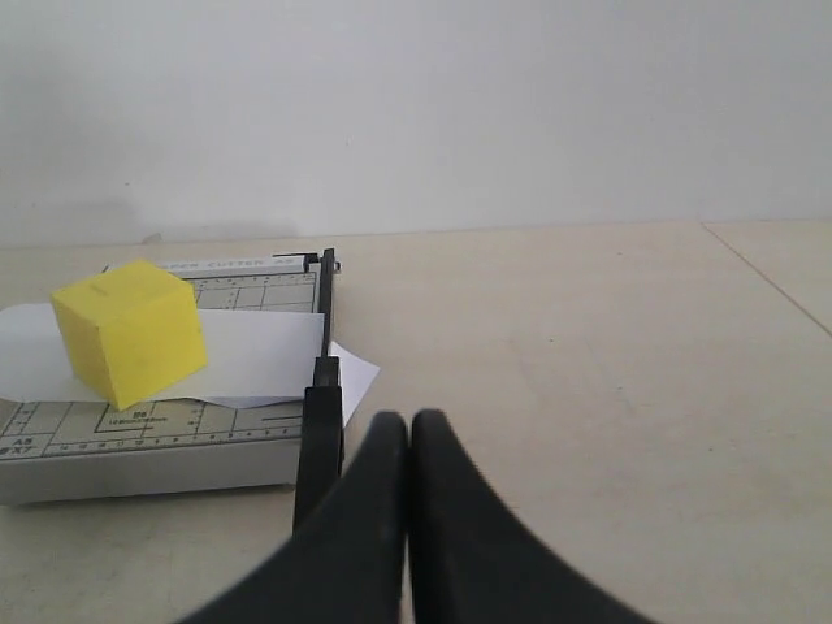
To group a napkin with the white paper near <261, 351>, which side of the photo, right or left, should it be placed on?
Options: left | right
left

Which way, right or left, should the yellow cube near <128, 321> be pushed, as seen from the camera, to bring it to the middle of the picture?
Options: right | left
right

